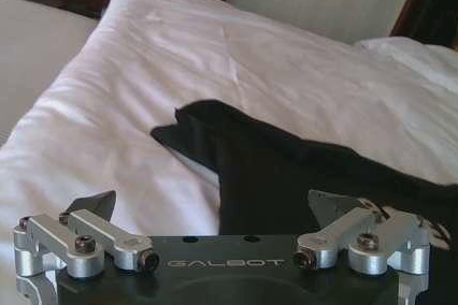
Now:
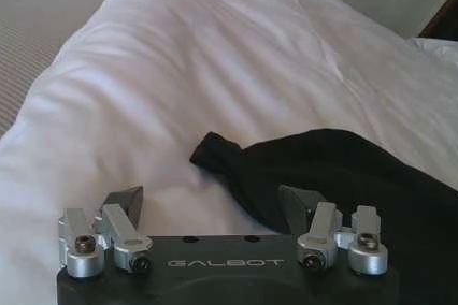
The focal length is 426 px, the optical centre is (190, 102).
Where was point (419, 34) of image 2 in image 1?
[390, 36]
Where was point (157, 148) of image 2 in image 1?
[81, 129]
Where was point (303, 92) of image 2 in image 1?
[197, 94]
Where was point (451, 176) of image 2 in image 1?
[308, 130]
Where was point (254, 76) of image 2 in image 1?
[160, 89]
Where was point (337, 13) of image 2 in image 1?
[263, 35]
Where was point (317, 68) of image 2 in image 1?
[218, 78]
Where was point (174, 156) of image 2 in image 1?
[91, 131]
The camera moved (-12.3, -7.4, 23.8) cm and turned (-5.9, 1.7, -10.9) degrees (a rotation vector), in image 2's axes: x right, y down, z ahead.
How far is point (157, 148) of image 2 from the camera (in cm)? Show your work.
In image 1: (81, 129)
Lens distortion: small
With the camera's turn undone = (81, 129) rotated by (5.9, -1.7, 10.9) degrees = (68, 63)
Disparity in x = 68 - 157 = -89 px
Pixels from centre = 68 - 190 = -122 px
Depth = (focal length * move right - pixels from centre * move ahead) / disparity = (426 * (-12.3) - (-122) * 23.8) / (-89) = (-5239.8 - (-2903.6)) / (-89) = -2336.2 / (-89) = 26.2 cm
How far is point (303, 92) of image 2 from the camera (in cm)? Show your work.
In image 1: (197, 94)
Lens distortion: small
With the camera's turn undone = (197, 94) rotated by (5.9, -1.7, 10.9) degrees = (190, 50)
Disparity in x = 190 - 303 = -113 px
Pixels from centre = 190 - 190 = 0 px
Depth = (focal length * move right - pixels from centre * move ahead) / disparity = (426 * (-12.3) - 0 * 23.8) / (-113) = (-5239.8 - 0) / (-113) = -5239.8 / (-113) = 46.4 cm
